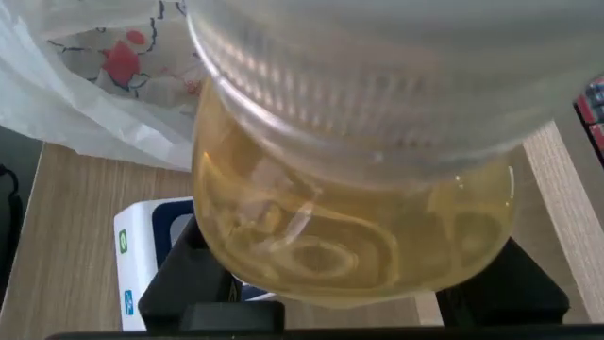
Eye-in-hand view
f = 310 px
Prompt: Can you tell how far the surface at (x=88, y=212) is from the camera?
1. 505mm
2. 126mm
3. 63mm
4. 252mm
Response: 4

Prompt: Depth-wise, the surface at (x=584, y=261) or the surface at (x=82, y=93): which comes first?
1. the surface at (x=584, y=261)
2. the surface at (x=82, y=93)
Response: 1

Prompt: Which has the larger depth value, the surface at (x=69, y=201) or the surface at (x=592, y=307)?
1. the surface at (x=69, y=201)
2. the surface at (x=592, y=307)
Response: 1

